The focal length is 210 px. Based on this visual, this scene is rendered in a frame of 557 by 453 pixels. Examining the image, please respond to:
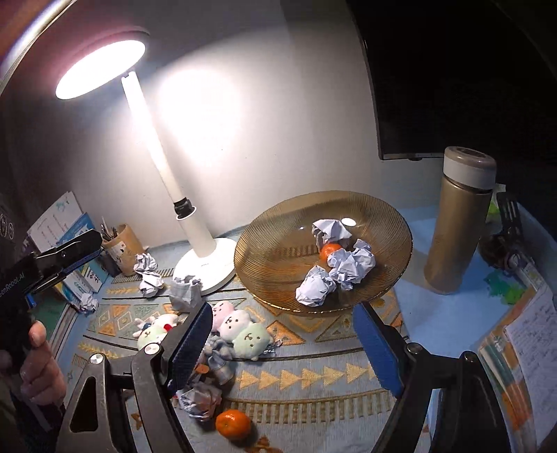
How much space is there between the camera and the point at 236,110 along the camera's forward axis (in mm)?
325

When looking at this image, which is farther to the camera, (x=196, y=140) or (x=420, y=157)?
(x=196, y=140)

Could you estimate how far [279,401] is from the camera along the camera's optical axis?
0.207m

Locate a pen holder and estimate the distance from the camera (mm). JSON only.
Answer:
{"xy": [119, 247], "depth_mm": 435}

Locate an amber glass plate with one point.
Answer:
(279, 223)

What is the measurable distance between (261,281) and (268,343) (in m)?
0.097

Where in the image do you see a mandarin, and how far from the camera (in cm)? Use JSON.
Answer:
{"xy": [330, 251], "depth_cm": 33.4}

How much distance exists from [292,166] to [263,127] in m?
0.097

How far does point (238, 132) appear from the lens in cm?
35.3

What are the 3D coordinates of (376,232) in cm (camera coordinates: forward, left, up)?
(34.7, -16.6, 2.4)

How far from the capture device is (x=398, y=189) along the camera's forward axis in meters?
0.404

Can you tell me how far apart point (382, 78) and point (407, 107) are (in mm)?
52

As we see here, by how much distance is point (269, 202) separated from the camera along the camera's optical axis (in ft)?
1.464

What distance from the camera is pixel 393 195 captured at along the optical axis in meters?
0.414

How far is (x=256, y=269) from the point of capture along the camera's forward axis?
1.131 feet

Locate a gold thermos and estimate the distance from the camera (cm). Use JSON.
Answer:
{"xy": [460, 223], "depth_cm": 18.3}

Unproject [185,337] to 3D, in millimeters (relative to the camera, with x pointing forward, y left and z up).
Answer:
(79, 41, -38)

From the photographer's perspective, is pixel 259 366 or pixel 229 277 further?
pixel 229 277

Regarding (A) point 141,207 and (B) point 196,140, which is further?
(A) point 141,207

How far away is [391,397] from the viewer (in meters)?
0.175

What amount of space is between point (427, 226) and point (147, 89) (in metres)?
0.640

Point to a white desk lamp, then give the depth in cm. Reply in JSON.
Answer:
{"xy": [205, 258], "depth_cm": 43.5}
